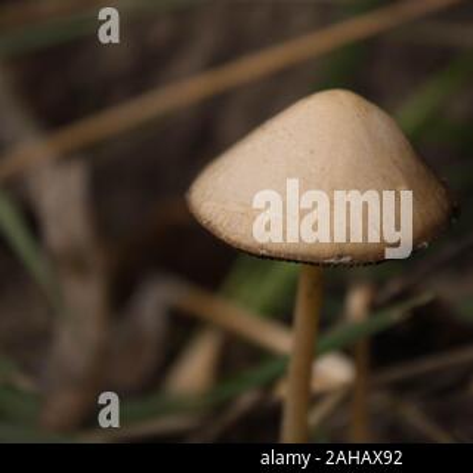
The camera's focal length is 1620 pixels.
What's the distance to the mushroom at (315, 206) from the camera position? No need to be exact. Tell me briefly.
Approximately 15 centimeters.

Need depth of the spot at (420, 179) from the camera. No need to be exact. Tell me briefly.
Its depth is about 15 centimeters.

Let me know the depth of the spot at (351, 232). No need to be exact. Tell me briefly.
The camera is 15 centimeters from the spot at (351, 232).

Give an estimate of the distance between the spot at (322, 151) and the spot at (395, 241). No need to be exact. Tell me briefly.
Approximately 1 centimeter.

